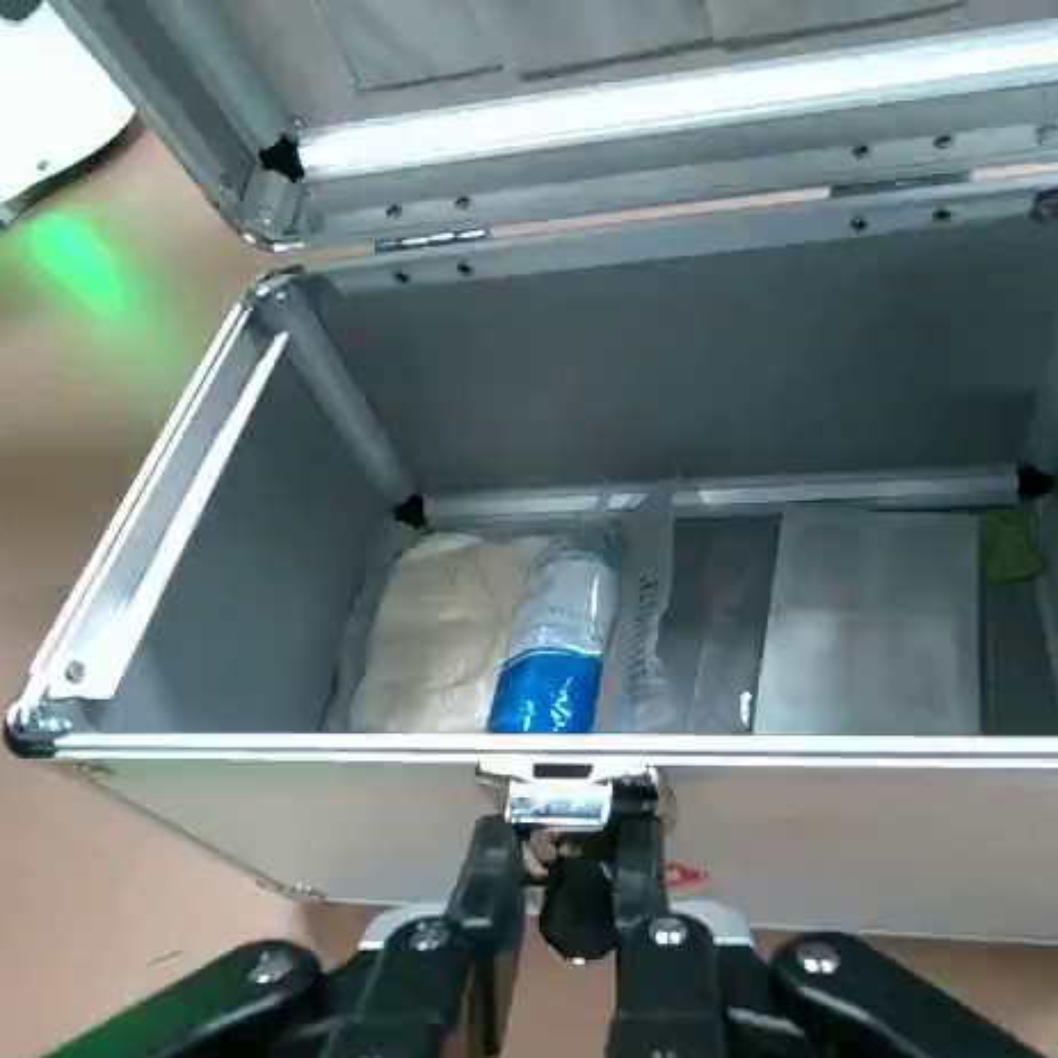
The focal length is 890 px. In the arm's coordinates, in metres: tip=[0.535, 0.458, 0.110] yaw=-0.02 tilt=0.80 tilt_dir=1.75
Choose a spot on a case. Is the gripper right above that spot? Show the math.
Case: pixel (862, 318)
Where the gripper would land: (575, 862)
Gap right in the picture ≈ 0.076 m
Gap up in the picture ≈ 0.160 m
Picture right, in the arm's axes = (cos(yaw), sin(yaw)) = (cos(-0.02), sin(-0.02)) = (1.000, -0.020)
Picture up, in the arm's axes = (-sin(yaw), cos(yaw)) = (0.020, 1.000)
Move = gap right × picture right + gap up × picture up = 0.076 × (1.000, -0.020) + 0.160 × (0.020, 1.000) = (0.079, 0.158) m
Target = tip + move = (0.535, 0.458) + (0.079, 0.158) = (0.614, 0.616) m
Length of the move = √(0.079² + 0.158²) = 0.177 m
Lined up (within 0.02 m)? 0.177 ≥ 0.02, so no
